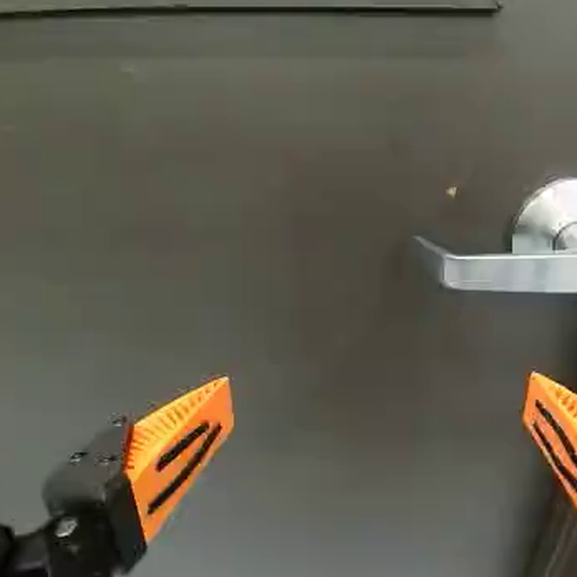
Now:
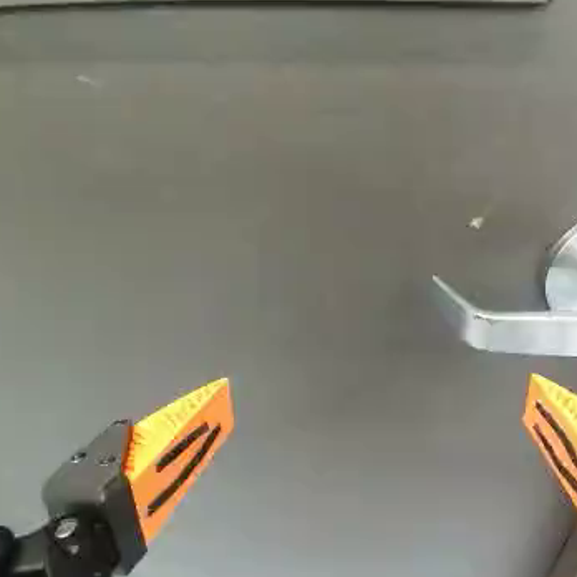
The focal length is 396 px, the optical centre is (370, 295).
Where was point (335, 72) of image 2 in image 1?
[333, 61]
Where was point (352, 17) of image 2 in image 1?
[346, 18]
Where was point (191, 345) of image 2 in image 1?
[200, 306]
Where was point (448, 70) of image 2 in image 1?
[423, 61]
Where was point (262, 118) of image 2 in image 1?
[272, 99]
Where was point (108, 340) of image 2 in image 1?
[125, 302]
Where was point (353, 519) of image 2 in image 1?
[344, 491]
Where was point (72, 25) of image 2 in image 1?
[121, 21]
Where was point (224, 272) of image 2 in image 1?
[233, 236]
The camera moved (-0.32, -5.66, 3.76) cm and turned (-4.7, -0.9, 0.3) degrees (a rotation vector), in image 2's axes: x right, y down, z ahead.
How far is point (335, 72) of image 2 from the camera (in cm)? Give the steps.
Match in image 1: (333, 61)
Lens distortion: small
With the camera's turn undone = (333, 61) rotated by (4.7, 0.9, -0.3) degrees = (336, 15)
Disparity in y = 15 - 72 = -57 px
Pixels from centre = 15 - 295 = -280 px
Depth = (focal length · move down - pixels from centre · move ahead) / disparity = (396 · (-5.66) - (-280) · 3.76) / (-57) = (-2241.36 - (-1052.8)) / (-57) = -1188.56 / (-57) = 20.9 cm
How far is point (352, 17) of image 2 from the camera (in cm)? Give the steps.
Match in image 1: (346, 18)
Lens distortion: small
With the camera's turn undone = (346, 18) rotated by (4.7, 0.9, -0.3) degrees = (349, -33)
Disparity in y = -33 - 17 = -50 px
Pixels from centre = -33 - 295 = -328 px
Depth = (focal length · move down - pixels from centre · move ahead) / disparity = (396 · (-5.66) - (-328) · 3.76) / (-50) = (-2241.36 - (-1233.28)) / (-50) = -1008.08 / (-50) = 20.2 cm
